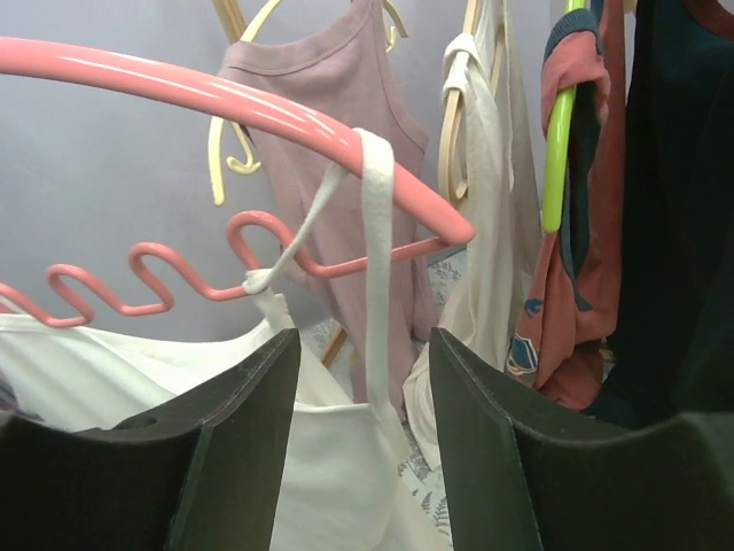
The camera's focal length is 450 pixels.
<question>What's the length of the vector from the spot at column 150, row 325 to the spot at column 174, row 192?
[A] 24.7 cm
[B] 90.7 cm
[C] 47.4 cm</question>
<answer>[A] 24.7 cm</answer>
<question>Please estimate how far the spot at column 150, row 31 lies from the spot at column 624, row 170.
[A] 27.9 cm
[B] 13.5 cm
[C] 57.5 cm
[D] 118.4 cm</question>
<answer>[C] 57.5 cm</answer>
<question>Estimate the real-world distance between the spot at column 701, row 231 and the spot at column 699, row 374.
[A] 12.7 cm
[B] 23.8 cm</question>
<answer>[A] 12.7 cm</answer>
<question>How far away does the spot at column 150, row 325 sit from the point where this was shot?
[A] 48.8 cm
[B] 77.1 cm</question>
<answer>[B] 77.1 cm</answer>
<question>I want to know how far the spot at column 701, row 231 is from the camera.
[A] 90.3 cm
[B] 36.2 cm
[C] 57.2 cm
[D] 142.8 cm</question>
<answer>[B] 36.2 cm</answer>
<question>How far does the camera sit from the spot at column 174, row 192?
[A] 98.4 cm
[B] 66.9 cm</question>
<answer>[B] 66.9 cm</answer>
